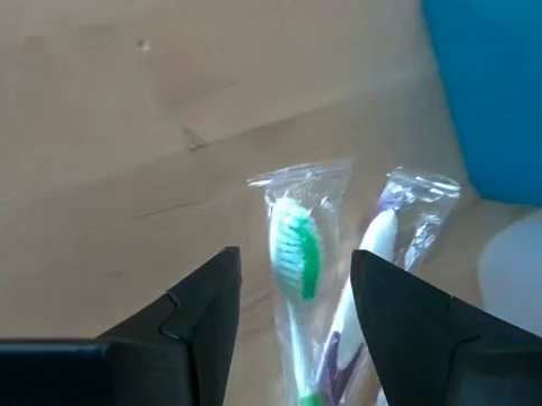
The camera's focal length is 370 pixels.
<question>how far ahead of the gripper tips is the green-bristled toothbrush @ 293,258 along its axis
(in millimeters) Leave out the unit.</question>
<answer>12</answer>
